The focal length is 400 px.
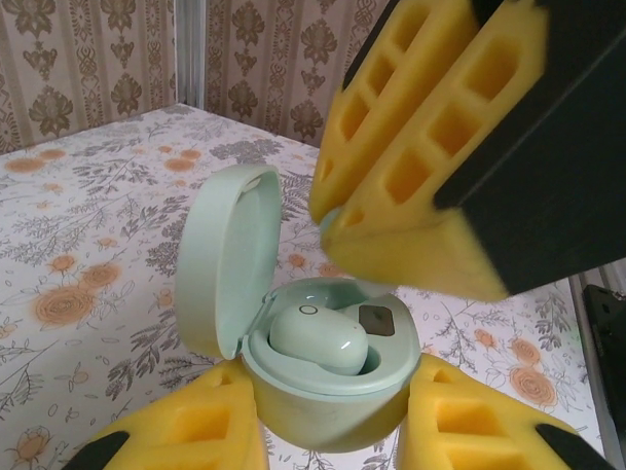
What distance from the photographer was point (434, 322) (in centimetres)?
38.6

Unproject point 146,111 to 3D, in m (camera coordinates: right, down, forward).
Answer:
(-0.314, -0.233, 0.760)

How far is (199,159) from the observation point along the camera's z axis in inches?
23.24

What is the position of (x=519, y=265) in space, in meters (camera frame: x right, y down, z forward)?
(0.040, 0.006, 0.075)

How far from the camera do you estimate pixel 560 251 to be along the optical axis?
0.074 metres

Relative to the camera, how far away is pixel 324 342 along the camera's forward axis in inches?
3.12

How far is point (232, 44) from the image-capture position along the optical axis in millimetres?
754

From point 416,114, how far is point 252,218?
53mm

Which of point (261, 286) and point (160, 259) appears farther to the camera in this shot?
point (160, 259)

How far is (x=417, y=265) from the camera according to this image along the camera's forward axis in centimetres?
7.9

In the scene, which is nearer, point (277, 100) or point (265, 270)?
point (265, 270)

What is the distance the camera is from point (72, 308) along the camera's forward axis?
33.0 cm

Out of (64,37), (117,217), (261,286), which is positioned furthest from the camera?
(64,37)

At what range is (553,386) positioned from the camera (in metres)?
0.342

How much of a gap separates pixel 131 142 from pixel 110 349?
39.0 centimetres

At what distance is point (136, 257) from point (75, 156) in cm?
23.9

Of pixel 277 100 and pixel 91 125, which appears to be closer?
pixel 91 125

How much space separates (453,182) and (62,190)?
1.679ft

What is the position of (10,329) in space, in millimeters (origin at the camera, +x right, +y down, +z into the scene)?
(-227, 71, 304)

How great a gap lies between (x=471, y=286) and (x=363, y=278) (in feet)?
0.086

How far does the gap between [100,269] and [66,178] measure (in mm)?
187

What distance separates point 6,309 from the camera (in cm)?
31.9

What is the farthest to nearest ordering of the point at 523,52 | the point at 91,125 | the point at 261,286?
the point at 91,125 → the point at 261,286 → the point at 523,52
